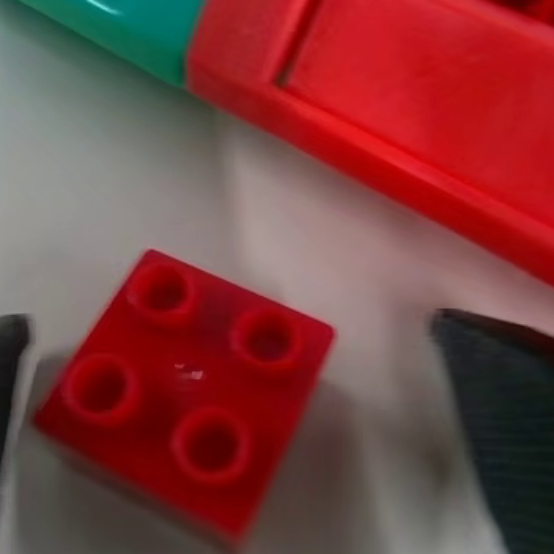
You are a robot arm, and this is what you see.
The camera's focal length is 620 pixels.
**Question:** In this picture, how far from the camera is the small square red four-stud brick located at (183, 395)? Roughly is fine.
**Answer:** Roughly 9 centimeters from the viewpoint.

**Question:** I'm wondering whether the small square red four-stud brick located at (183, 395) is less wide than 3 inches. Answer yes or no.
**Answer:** Yes

